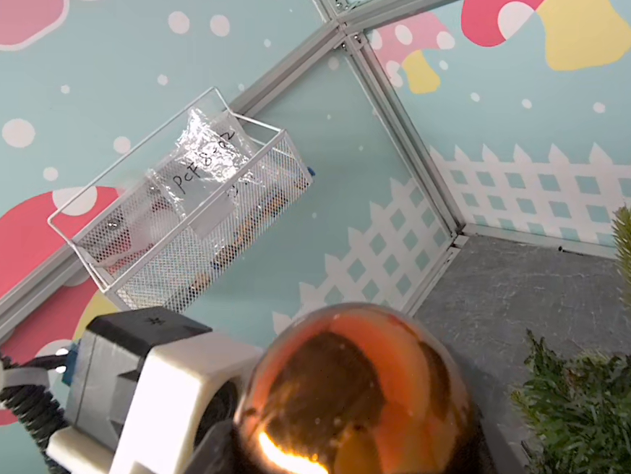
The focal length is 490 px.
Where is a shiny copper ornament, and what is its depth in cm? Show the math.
Position in the image: (353, 417)
Edges: (244, 467), (474, 436)
Size in pixels = sqrt((474 - 244)^2 + (467 - 436)^2) = 232 px
Physical size ≈ 3.9 cm
Distance = focal length * physical size / size in pixels = 490 * 3.9 / 232 = 8.2 cm
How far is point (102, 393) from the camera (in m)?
0.15
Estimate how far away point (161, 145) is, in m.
0.62
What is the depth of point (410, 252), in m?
0.94
